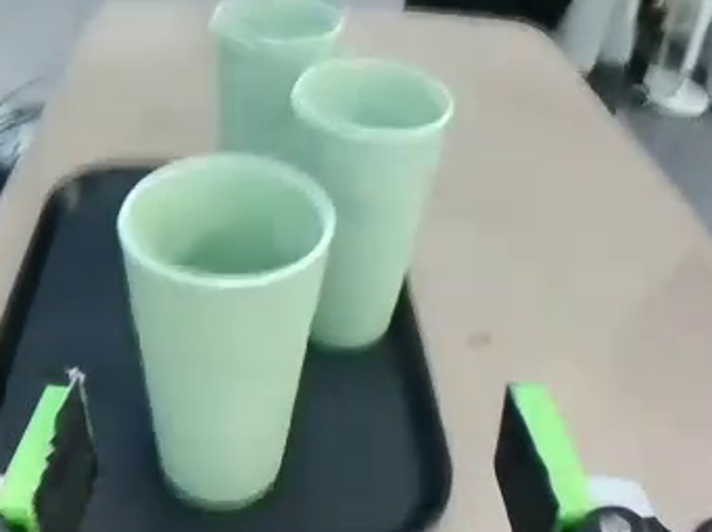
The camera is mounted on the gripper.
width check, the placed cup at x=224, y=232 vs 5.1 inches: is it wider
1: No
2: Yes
1
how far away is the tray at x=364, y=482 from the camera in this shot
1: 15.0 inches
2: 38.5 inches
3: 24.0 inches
1
